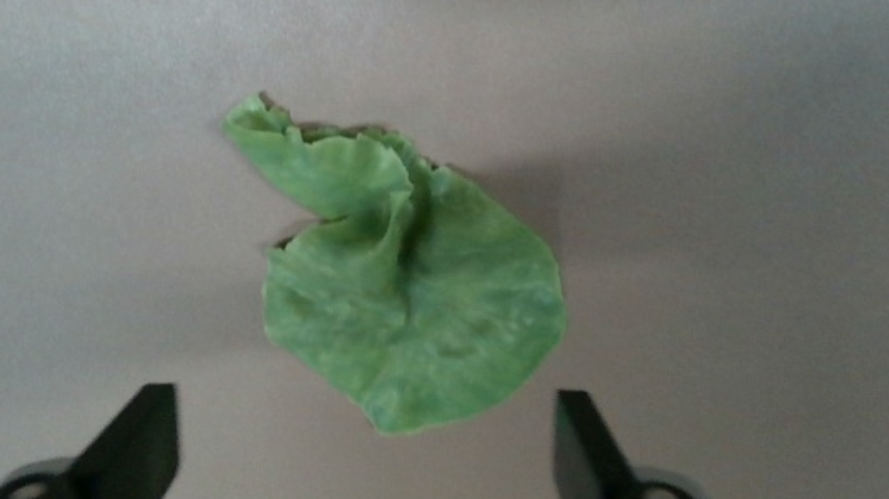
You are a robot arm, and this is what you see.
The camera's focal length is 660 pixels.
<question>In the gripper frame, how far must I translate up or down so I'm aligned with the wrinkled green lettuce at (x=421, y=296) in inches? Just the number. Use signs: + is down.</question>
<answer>-0.4</answer>
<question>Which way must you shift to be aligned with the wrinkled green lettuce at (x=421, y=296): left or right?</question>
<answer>right</answer>
